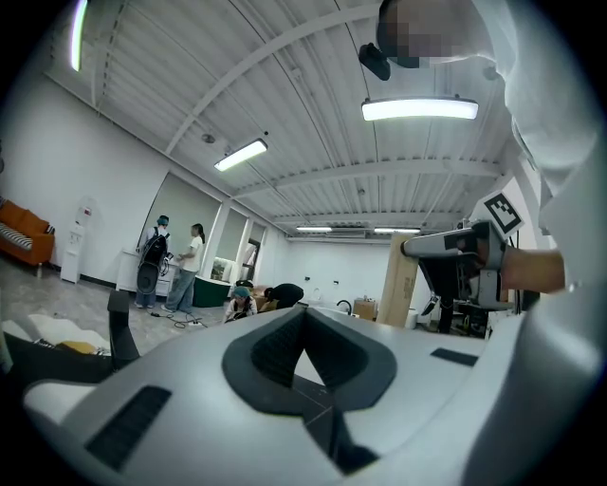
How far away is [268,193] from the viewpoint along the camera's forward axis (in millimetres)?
3399

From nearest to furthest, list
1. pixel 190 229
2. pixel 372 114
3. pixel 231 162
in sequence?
pixel 372 114, pixel 231 162, pixel 190 229

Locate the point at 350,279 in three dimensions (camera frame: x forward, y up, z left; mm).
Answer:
(4325, -1233, -1506)

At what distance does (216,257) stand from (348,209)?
12.064 feet

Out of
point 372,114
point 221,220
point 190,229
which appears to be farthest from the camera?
point 221,220

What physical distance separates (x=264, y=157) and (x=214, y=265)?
2.977 metres

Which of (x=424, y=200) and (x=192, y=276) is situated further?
(x=424, y=200)

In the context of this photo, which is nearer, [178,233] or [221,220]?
[178,233]

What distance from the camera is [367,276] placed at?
4.156 m

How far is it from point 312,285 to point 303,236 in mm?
1720

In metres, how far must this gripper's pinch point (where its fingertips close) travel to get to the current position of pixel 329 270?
4.683

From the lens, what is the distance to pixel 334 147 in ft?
6.085

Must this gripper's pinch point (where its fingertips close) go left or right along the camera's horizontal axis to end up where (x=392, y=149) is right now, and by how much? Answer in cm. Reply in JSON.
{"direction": "right", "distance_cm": 125.0}

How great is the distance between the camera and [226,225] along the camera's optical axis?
11.951 feet

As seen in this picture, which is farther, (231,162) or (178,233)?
(178,233)

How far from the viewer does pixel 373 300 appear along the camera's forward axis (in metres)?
3.750

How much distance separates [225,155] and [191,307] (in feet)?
9.383

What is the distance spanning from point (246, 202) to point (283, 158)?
80.64 inches

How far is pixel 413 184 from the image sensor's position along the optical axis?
213.0cm

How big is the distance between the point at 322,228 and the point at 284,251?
177.7 cm

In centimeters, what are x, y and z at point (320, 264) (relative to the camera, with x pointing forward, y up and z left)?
(477.0, -80.2, -58.3)

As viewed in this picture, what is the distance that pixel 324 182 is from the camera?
2.697 m

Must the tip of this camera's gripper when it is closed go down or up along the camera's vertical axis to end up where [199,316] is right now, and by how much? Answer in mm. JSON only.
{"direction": "down", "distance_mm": 1246}

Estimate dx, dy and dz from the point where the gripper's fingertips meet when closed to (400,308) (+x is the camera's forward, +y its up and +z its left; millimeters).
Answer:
(53, -40, -126)

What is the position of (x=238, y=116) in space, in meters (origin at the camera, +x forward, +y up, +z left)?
(1.491, 1.699, 0.876)

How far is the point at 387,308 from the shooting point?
16.9 centimetres

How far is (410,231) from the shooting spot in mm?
3114
